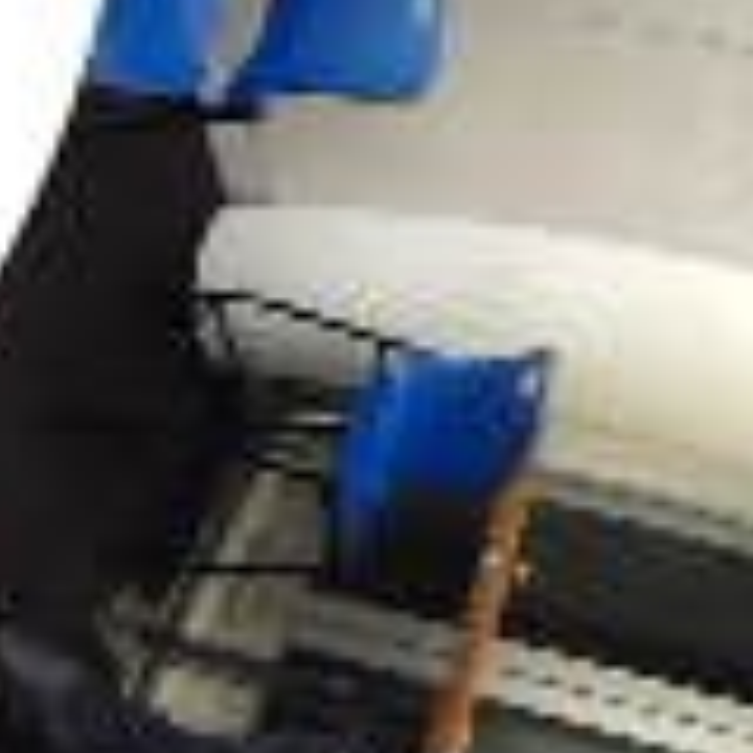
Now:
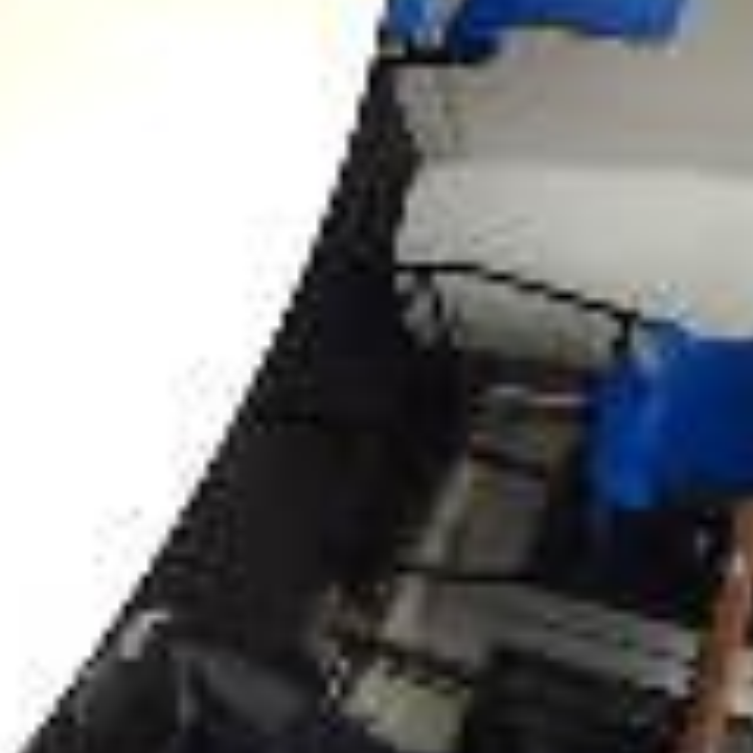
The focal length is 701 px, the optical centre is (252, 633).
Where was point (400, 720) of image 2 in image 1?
[198, 709]
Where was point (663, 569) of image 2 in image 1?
[444, 577]
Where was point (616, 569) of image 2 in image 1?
[382, 567]
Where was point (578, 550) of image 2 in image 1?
[365, 559]
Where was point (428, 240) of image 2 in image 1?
[218, 274]
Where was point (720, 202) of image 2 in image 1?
[480, 243]
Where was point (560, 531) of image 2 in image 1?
[348, 542]
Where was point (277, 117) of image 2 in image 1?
out of view
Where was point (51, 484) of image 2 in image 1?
out of view
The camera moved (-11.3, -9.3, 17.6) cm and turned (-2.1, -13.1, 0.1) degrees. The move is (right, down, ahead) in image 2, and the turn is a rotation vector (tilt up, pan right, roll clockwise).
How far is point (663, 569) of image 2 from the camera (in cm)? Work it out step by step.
Same point in image 1: (444, 577)
Lens distortion: too large to triangulate
Depth ≈ 227.0 cm
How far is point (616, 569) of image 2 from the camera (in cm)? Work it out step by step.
Same point in image 1: (382, 567)
Lens distortion: too large to triangulate
Depth ≈ 233.5 cm
